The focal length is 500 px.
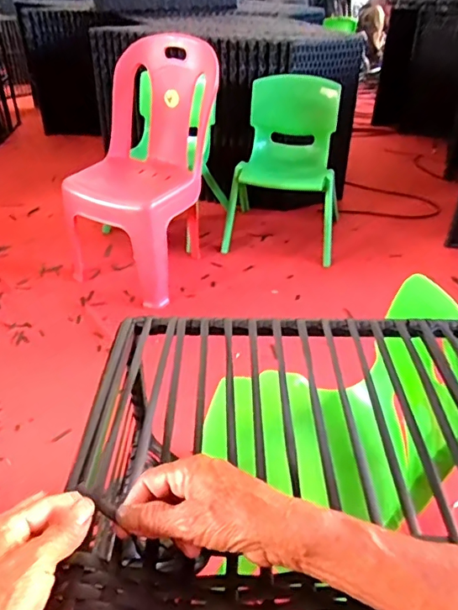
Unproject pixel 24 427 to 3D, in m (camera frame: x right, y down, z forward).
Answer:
(-0.442, 0.264, 1.097)

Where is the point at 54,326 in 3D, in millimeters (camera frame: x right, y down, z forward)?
(-481, 58, 1387)

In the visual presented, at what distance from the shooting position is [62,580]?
0.320 meters

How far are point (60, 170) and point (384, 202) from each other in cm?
145.6

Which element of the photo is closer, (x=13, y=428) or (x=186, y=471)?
(x=186, y=471)

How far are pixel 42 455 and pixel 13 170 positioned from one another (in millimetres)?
1686

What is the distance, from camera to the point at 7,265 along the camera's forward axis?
63.93 inches

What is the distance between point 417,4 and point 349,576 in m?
2.505

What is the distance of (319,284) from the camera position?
1554 millimetres

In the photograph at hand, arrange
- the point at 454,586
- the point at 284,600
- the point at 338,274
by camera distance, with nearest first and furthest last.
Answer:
the point at 454,586 < the point at 284,600 < the point at 338,274

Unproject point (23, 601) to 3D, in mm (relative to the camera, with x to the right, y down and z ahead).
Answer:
(-106, 152, 265)

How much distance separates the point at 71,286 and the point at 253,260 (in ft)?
1.909

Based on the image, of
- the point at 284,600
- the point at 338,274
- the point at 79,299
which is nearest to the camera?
the point at 284,600

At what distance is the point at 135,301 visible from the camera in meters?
1.488

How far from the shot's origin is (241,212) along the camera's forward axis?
6.120 ft

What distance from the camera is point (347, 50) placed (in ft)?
5.270

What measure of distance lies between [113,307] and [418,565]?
1.266 meters

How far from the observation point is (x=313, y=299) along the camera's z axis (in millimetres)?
1505

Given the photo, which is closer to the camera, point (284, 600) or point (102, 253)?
point (284, 600)

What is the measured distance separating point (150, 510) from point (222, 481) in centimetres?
5.5

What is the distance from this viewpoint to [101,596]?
318mm

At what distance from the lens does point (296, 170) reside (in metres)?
1.668

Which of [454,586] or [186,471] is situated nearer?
[454,586]
